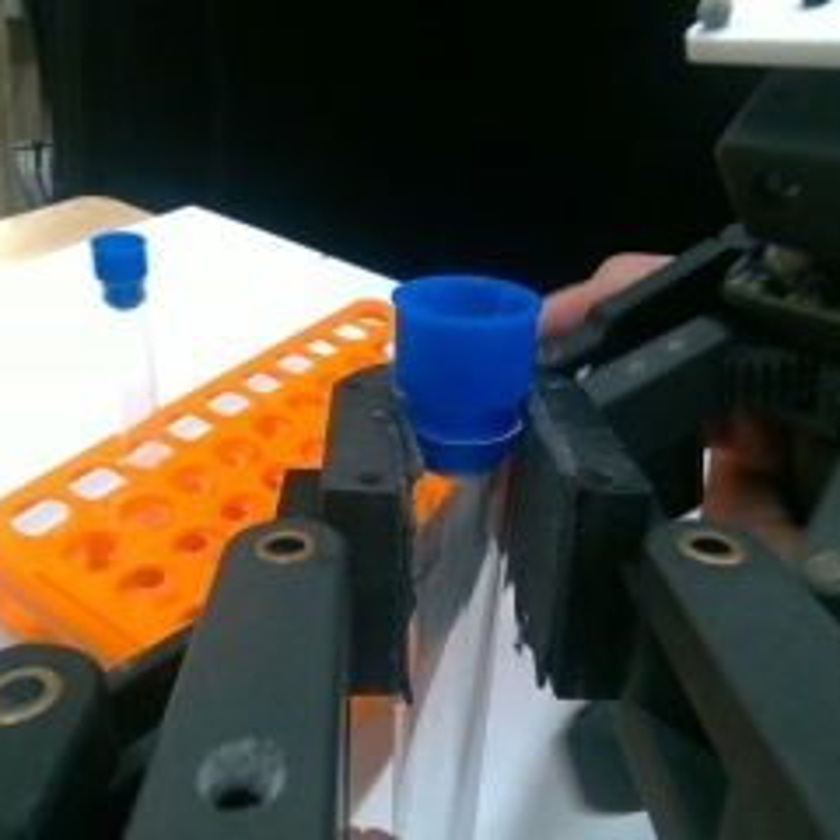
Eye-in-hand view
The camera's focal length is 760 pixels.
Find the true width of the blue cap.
0.7 inches
